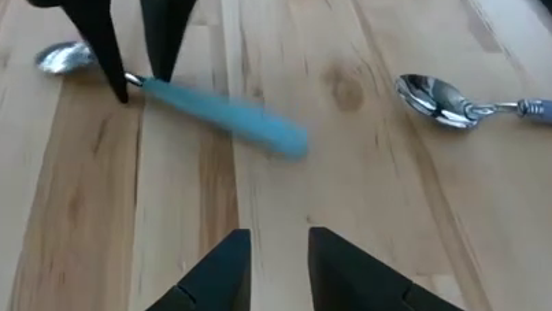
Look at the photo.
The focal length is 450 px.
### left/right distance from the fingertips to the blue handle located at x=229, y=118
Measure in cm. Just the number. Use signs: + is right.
-1.8

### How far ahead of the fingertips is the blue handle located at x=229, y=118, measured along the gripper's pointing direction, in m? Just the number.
0.120

